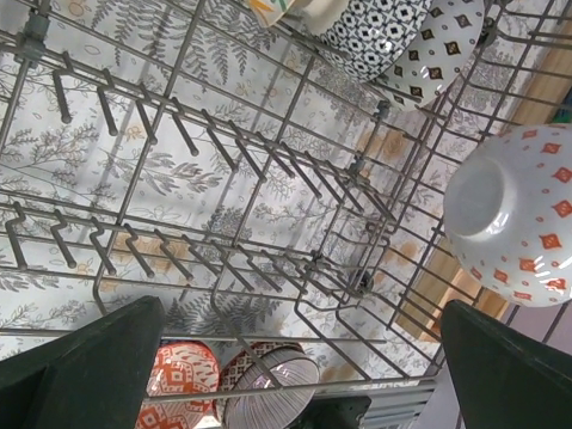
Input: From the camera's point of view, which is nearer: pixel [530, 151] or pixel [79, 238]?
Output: Pixel [530, 151]
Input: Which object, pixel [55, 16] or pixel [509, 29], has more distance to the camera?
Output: Pixel [509, 29]
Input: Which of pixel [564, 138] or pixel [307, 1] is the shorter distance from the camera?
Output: Pixel [564, 138]
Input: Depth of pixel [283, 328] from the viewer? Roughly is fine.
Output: Approx. 58 cm
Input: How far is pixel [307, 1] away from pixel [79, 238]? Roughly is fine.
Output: Approx. 26 cm
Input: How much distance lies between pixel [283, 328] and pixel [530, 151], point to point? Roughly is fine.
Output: Approx. 39 cm
